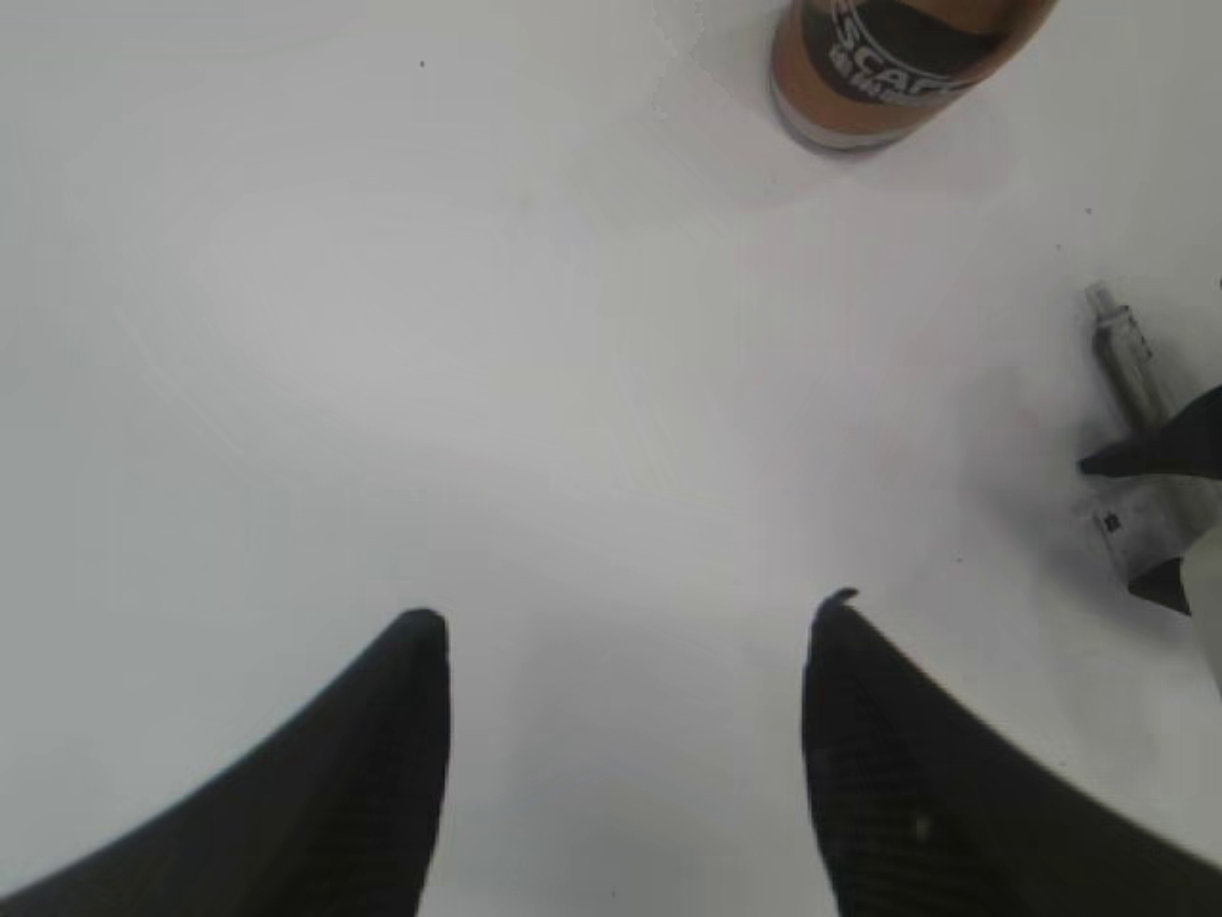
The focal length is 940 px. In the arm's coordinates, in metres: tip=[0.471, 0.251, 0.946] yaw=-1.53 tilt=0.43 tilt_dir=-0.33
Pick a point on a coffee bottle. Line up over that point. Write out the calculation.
Coffee bottle: at (898, 65)
Where the gripper would land: (526, 545)
Offset right in the image ≈ 0.092 m
Offset up in the image ≈ 0.132 m
Image right, in the arm's axes = (cos(yaw), sin(yaw)) = (cos(-1.53), sin(-1.53)) = (0.041, -0.999)
Image up, in the arm's axes = (-sin(yaw), cos(yaw)) = (0.999, 0.041)
Move = offset right × image right + offset up × image up = 0.092 × (0.041, -0.999) + 0.132 × (0.999, 0.041) = (0.136, -0.086) m
Goal = tip + move = (0.471, 0.251) + (0.136, -0.086) = (0.607, 0.165) m
Length of the move = √(0.136² + (-0.086)²) = 0.161 m
Lined up before the move (within 0.02 m)? 0.161 ≥ 0.02, so no
